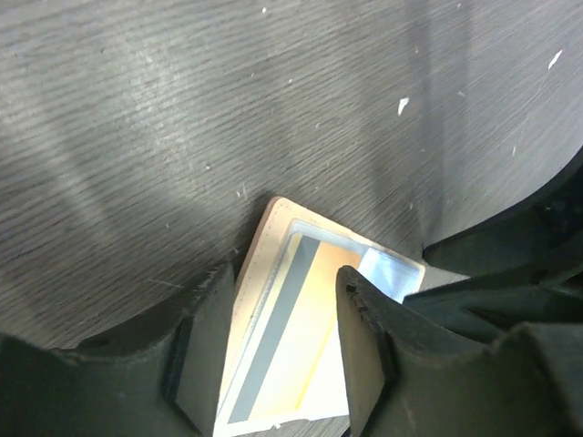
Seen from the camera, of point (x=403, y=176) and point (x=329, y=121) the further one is point (x=403, y=176).
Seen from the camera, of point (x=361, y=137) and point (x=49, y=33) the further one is point (x=361, y=137).
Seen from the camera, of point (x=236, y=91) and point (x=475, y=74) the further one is point (x=475, y=74).
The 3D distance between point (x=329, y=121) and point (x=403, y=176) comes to seven centimetres.
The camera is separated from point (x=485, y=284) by nineteen centimetres.
